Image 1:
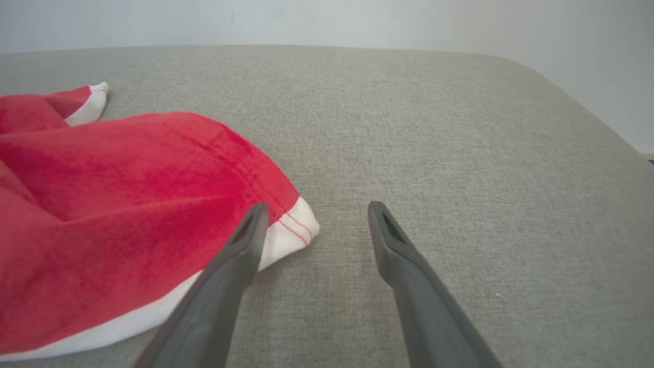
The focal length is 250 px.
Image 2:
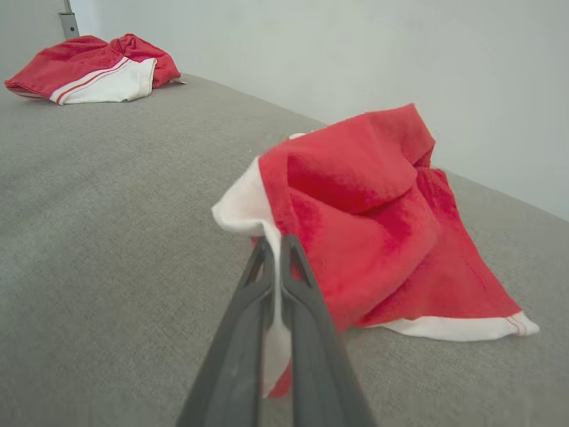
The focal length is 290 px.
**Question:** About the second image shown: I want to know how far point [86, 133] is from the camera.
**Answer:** 0.362 m.

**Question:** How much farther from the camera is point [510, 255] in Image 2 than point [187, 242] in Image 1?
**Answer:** 0.128 m.

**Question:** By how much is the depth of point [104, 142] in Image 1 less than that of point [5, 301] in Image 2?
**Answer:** 0.049 m.

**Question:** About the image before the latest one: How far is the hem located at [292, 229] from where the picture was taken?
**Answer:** 0.124 m.

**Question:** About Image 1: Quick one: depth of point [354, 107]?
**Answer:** 0.213 m.

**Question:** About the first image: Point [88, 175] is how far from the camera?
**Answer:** 0.129 m.

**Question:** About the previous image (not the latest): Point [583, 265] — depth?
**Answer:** 0.128 m.

